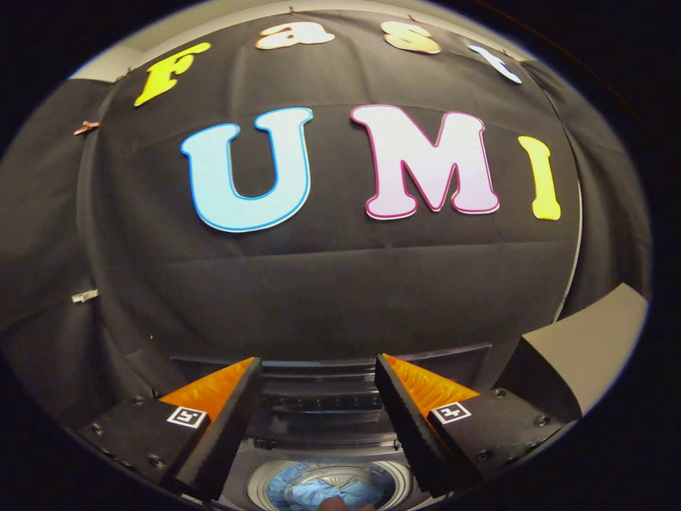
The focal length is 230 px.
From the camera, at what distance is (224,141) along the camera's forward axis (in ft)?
1.420

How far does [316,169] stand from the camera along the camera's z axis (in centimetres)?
46.1

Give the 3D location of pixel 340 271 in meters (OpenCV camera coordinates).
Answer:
(0.001, 0.040, 0.512)

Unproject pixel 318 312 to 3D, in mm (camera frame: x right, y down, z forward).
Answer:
(-51, 154, 531)

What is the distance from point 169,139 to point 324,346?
765mm

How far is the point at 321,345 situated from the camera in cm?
55.1

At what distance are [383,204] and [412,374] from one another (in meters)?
0.427

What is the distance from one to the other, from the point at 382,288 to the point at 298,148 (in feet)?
1.327

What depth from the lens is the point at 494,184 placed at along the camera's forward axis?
1.564 ft

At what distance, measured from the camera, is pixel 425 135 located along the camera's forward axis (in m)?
0.448

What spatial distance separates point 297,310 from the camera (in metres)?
0.527

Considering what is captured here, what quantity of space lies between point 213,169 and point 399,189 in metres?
0.425

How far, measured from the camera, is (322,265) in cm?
50.7

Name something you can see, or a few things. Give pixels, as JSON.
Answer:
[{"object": "washing machine", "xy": [320, 426]}]

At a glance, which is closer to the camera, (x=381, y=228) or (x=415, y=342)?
(x=381, y=228)

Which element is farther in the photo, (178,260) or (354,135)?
(178,260)

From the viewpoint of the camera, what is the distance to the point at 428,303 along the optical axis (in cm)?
53.6

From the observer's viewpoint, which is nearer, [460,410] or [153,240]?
[460,410]
